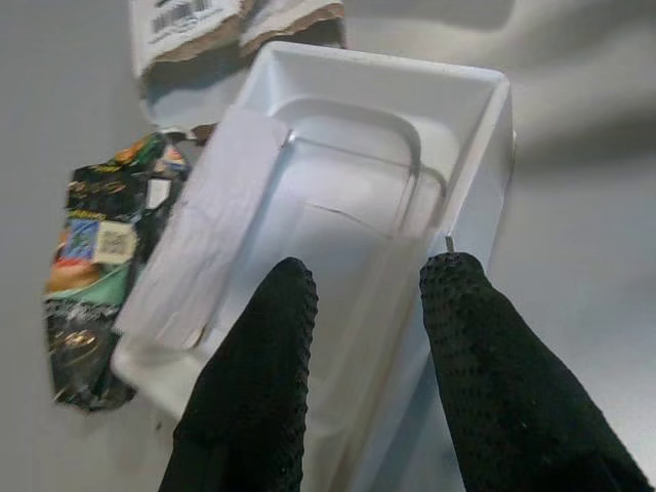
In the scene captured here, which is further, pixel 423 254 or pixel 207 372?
pixel 423 254

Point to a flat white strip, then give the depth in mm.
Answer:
(210, 246), 154 mm

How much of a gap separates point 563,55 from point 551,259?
77 millimetres

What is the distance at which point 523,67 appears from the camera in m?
0.155

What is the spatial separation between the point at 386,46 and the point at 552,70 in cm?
6.8

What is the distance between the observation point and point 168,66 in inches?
7.59

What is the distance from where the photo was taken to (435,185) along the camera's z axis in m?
0.140

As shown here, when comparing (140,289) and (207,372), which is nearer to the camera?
(207,372)

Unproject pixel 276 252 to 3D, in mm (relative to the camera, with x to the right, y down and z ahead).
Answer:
(-22, 3, 174)

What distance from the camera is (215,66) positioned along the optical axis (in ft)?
0.653

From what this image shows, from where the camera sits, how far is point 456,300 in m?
0.077

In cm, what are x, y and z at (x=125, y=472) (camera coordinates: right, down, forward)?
(-8.8, 9.7, 17.7)

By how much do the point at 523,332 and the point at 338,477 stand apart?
0.079m

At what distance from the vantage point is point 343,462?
0.393 ft

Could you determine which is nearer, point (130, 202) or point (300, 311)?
point (300, 311)

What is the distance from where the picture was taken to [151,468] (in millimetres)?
172

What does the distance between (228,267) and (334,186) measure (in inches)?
2.12

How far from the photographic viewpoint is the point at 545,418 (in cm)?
5.6
